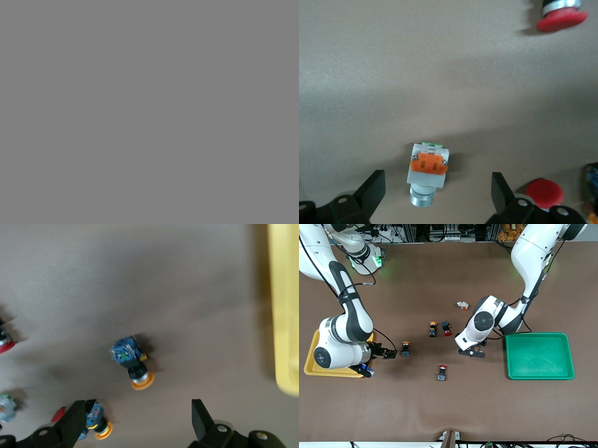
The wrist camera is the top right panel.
What lateral correction lines the TCP up with the grey button at <428, 172>? Roughly is fine.
Answer:
left by 1 centimeter
